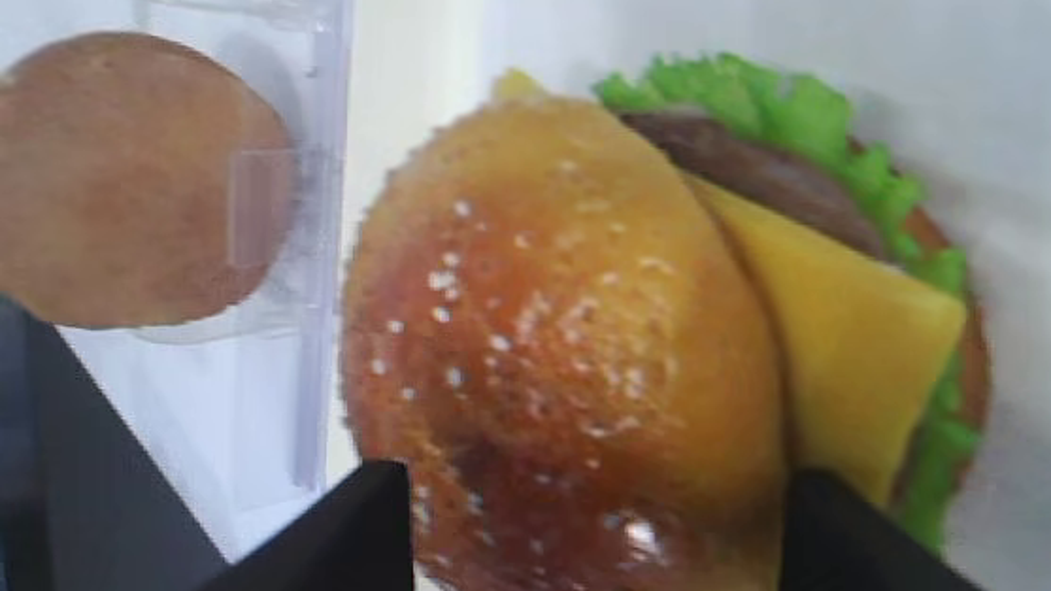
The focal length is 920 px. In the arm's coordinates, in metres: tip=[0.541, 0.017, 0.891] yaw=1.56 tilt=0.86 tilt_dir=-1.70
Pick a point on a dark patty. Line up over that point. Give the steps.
Dark patty: at (746, 172)
Spot straight below the gripper: (605, 512)
Error right in the picture ≈ -0.003 m
Error up in the picture ≈ 0.043 m
Picture right, in the arm's axes = (cos(yaw), sin(yaw)) = (cos(1.56), sin(1.56)) = (0.011, 1.000)
Picture up, in the arm's axes = (-sin(yaw), cos(yaw)) = (-1.000, 0.011)
Move = error right × picture right + error up × picture up = -0.003 × (0.011, 1.000) + 0.043 × (-1.000, 0.011) = (-0.043, -0.003) m
New position = tip + move = (0.541, 0.017) + (-0.043, -0.003) = (0.498, 0.014) m
Distance to move = √((-0.043)² + (-0.003)²) = 0.043 m
Lined up already (within 0.02 m)? 0.043 ≥ 0.02, so no
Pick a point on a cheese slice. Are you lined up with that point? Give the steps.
Cheese slice: at (831, 340)
Spot straight below the gripper: (605, 512)
Error right in the picture ≈ 0.016 m
Error up in the picture ≈ 0.023 m
Picture right, in the arm's axes = (cos(yaw), sin(yaw)) = (cos(1.56), sin(1.56)) = (0.011, 1.000)
Picture up, in the arm's axes = (-sin(yaw), cos(yaw)) = (-1.000, 0.011)
Move = error right × picture right + error up × picture up = 0.016 × (0.011, 1.000) + 0.023 × (-1.000, 0.011) = (-0.023, 0.016) m
New position = tip + move = (0.541, 0.017) + (-0.023, 0.016) = (0.518, 0.033) m
Distance to move = √((-0.023)² + 0.016²) = 0.028 m
Lined up (within 0.02 m)? 0.028 ≥ 0.02, so no
